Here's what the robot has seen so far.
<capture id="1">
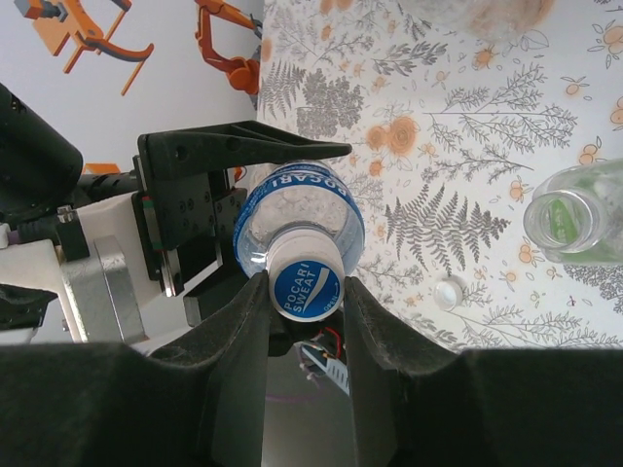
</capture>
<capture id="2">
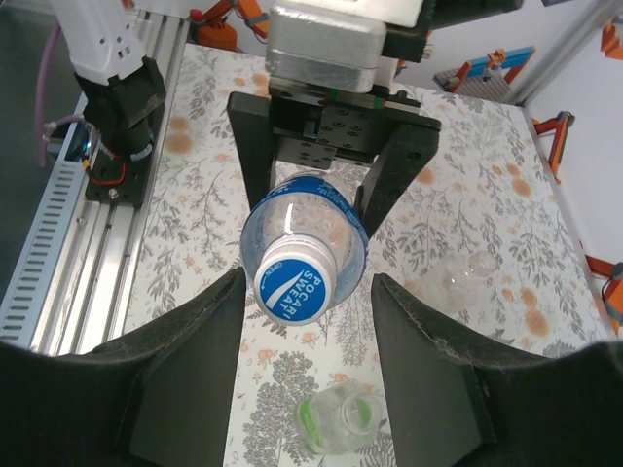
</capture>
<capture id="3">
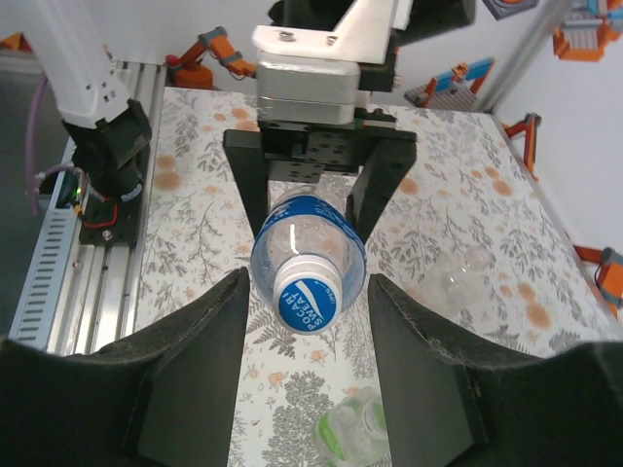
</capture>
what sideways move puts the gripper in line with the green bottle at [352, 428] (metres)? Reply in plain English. It comes to 0.035 m to the right.
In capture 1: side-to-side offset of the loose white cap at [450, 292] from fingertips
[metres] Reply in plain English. Close to 0.149 m to the right.
